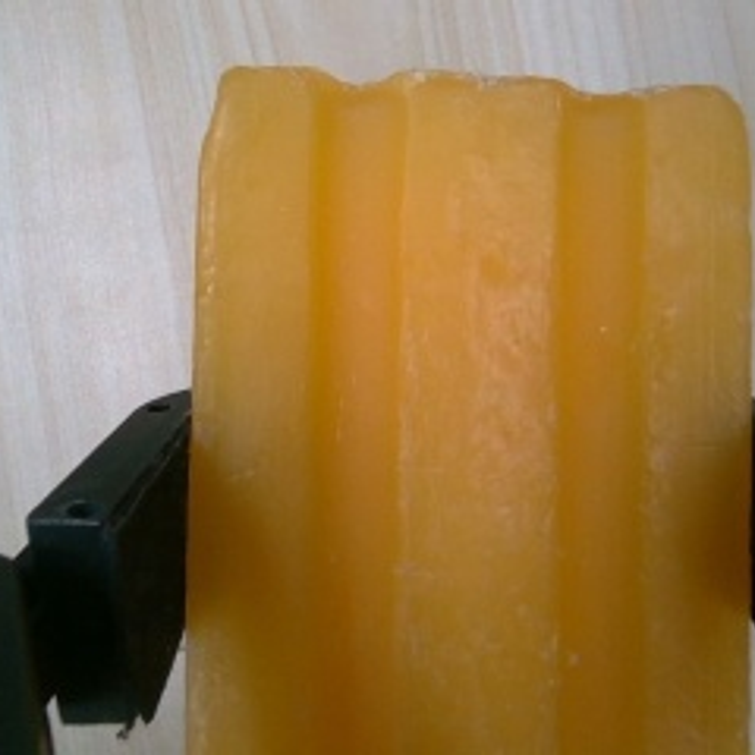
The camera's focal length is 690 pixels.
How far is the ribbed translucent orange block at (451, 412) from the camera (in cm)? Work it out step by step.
True size ≈ 6.3 cm
Opposite edges: (197, 411), (747, 415)
Apparent size = √((747 − 197)² + (415 − 411)²) = 550 px
Distance from the camera = focal length × true size ÷ apparent size = 690 × 6.3 ÷ 550 = 7.9 cm
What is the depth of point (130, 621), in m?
0.068
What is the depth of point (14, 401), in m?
0.181
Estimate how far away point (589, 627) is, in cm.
7.8
